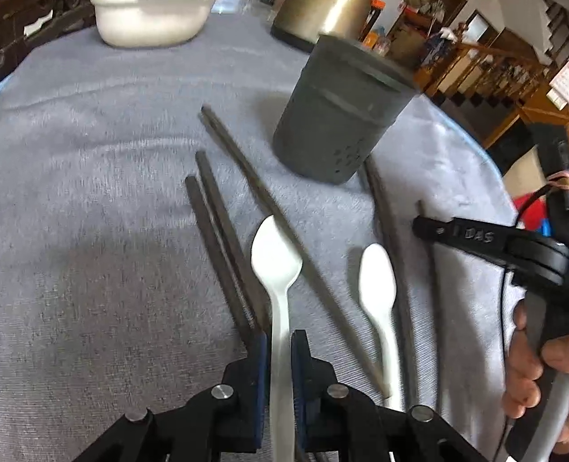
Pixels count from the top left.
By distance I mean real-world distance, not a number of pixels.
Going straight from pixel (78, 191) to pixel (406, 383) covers 23 cm.
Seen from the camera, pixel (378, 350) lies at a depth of 14 cm.
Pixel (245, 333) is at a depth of 12 cm.
